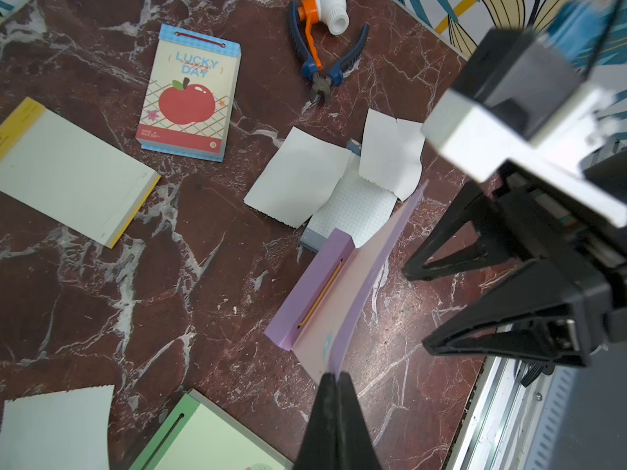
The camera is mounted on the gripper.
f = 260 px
In camera coordinates, the white fitting near (328,18) has a depth of 364 millimetres.
The width of the white page near (294,185) is 88 millimetres.
Along the camera's viewing axis, the white page near (294,185) is 325 millimetres out.
From where the picture was taken, the green binding strip near (187,405) is about 263 millimetres away.
